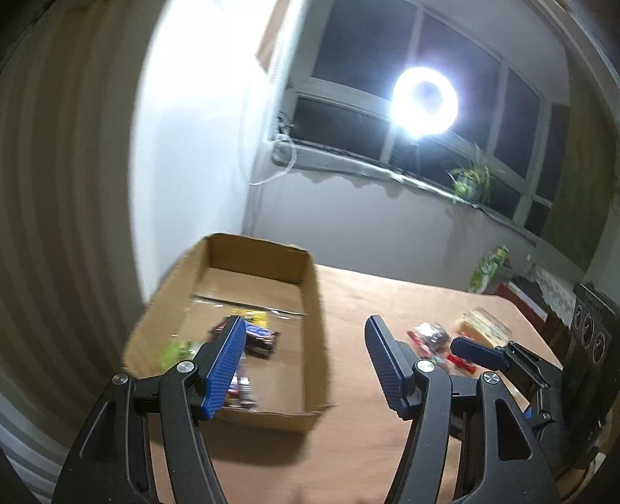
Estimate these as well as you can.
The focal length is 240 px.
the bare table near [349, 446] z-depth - 170 millimetres.
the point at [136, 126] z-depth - 116 millimetres.
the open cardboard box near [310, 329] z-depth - 270 millimetres.
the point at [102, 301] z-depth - 188 millimetres.
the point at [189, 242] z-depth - 316 millimetres.
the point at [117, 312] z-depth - 196 millimetres.
